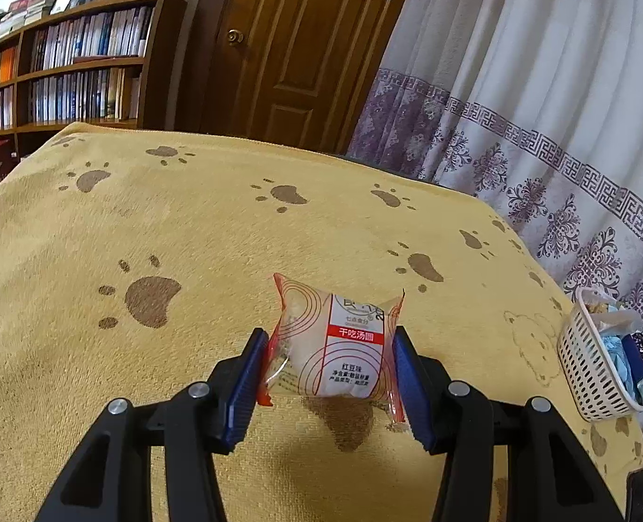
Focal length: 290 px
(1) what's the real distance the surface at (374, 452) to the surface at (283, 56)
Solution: about 49.9in
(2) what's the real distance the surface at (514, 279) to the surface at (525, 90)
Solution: about 20.5in
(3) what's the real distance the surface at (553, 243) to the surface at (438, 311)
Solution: about 15.7in
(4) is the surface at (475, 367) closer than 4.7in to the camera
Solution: nope
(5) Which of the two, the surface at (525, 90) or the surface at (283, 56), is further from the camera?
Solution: the surface at (283, 56)
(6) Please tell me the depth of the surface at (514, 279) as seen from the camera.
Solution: about 12.8in
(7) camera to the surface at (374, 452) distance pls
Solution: about 5.3in
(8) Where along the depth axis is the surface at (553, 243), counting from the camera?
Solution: about 16.7in
